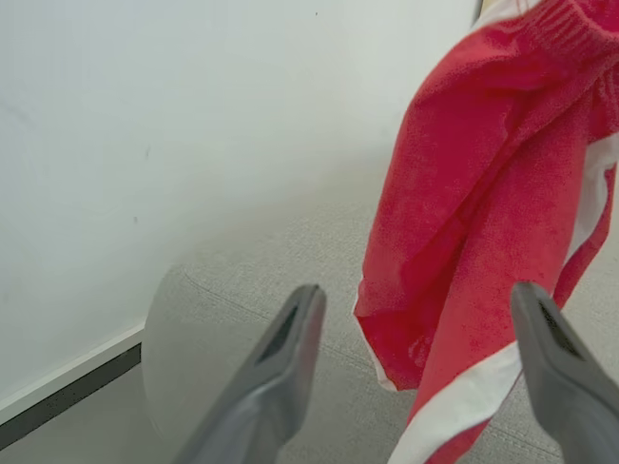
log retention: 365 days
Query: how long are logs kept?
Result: 365 days
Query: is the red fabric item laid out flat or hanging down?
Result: It's hanging down in loose folds.
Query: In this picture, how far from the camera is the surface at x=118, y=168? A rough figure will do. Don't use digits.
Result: seventy centimetres
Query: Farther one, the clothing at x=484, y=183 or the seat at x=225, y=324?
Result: the seat
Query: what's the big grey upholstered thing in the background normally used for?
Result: It's normally used for sitting on.
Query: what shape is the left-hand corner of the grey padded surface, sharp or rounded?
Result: rounded
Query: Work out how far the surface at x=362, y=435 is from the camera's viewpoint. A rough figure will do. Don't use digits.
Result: thirty-eight centimetres
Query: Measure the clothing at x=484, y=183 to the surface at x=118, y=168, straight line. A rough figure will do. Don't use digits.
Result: sixty-one centimetres
